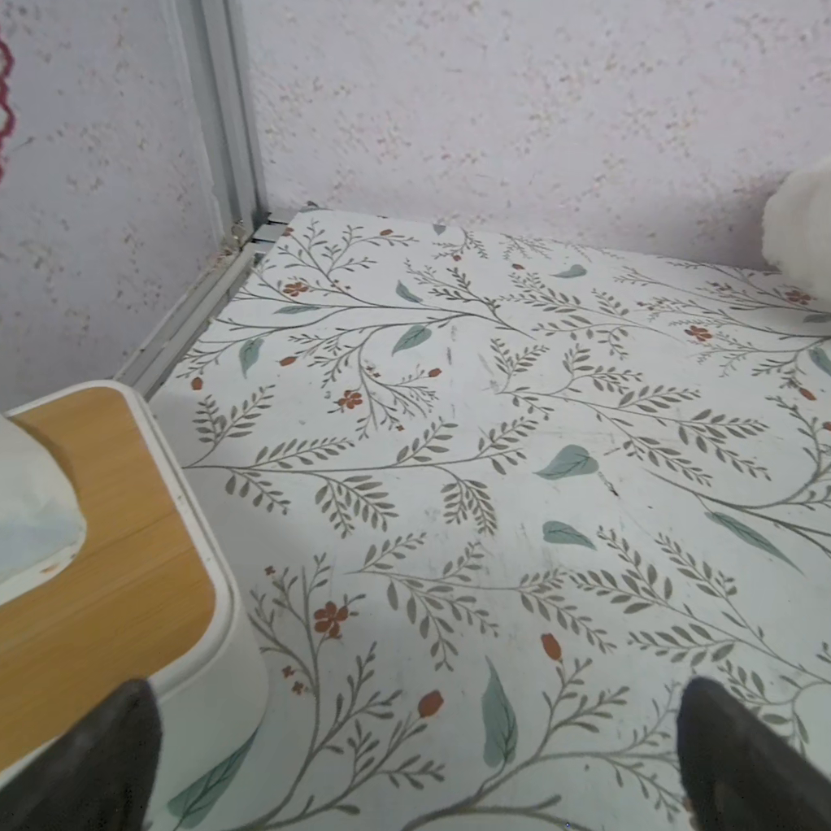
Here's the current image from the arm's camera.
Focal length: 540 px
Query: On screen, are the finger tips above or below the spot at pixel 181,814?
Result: above
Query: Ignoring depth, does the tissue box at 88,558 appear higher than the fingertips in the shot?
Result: yes
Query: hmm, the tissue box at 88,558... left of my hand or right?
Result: left
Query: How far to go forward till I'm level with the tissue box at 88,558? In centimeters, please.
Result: roughly 5.5 centimeters
